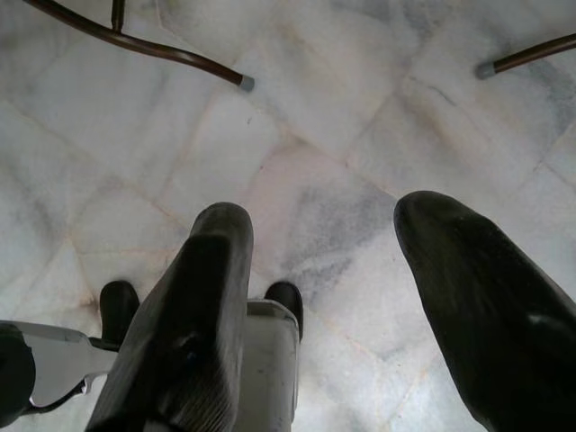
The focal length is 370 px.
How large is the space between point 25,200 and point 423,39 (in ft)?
2.693

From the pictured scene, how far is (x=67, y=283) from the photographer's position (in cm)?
67.8

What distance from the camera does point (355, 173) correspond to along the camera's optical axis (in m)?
0.652

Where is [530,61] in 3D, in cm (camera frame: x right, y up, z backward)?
(39.9, 25.0, -59.4)

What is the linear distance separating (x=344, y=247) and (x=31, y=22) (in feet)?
2.625

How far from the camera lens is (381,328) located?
628 mm

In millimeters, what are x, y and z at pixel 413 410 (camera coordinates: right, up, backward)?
(212, -340, -614)

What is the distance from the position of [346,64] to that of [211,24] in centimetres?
27.4

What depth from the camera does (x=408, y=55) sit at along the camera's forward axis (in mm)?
664

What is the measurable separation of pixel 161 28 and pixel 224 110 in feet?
0.708

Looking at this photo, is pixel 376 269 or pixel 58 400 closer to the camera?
pixel 58 400

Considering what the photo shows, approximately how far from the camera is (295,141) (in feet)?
2.184

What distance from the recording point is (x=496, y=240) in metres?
0.069

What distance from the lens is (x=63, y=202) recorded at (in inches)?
27.24

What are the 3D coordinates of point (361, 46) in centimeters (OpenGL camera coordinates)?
(13.4, 31.1, -67.2)

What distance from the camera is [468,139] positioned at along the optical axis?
645 mm

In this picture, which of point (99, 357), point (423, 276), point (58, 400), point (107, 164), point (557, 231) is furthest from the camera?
point (107, 164)

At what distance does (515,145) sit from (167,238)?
25.66 inches

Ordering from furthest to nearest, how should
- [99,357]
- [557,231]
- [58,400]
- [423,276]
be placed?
1. [557,231]
2. [99,357]
3. [58,400]
4. [423,276]

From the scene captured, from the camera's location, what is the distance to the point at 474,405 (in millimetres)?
70

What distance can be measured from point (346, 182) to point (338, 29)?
294 mm

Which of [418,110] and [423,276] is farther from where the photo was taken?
[418,110]

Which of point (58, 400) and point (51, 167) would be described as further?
point (51, 167)
